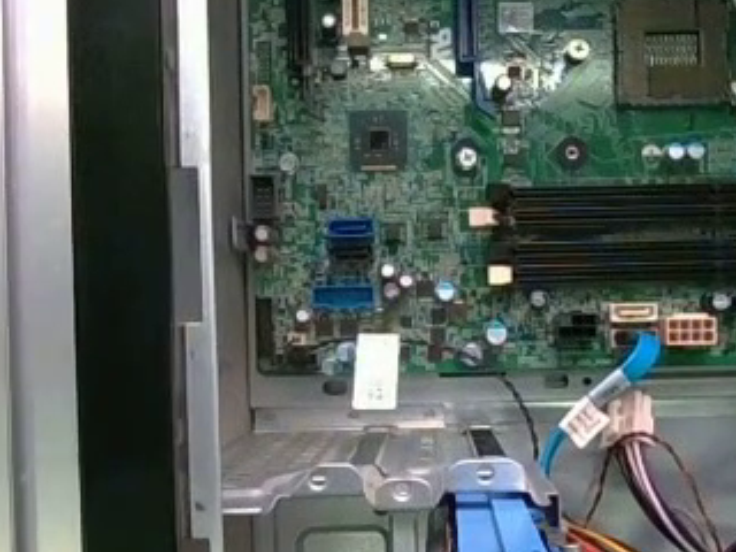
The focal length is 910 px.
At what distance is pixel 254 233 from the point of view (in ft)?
1.10

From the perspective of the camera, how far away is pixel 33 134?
37.1 centimetres

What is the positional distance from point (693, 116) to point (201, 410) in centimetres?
22.7

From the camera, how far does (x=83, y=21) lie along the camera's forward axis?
7.39 inches

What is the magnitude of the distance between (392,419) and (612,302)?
0.09m

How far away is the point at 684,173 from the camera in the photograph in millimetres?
330

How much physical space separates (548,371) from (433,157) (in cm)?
9.0

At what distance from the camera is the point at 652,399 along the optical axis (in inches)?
12.99

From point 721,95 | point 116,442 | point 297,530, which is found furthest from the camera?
point 297,530

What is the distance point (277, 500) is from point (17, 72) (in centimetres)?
24.6

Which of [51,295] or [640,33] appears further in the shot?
[51,295]

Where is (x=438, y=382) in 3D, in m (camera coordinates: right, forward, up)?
(0.027, 0.339, -0.040)

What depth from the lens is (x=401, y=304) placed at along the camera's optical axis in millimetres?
335

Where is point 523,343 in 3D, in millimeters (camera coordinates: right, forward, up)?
(57, 331, -25)

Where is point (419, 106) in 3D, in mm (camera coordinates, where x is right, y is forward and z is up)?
(20, 339, 62)

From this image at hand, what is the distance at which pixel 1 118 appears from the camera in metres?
0.37

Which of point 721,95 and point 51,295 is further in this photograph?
point 51,295

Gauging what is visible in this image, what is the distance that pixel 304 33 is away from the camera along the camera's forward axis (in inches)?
13.35

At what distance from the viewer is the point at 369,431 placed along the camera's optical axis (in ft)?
1.06

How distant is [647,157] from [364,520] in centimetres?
17.4

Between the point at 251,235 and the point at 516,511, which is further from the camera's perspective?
the point at 251,235

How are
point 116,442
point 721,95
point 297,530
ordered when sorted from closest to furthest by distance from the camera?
1. point 116,442
2. point 721,95
3. point 297,530
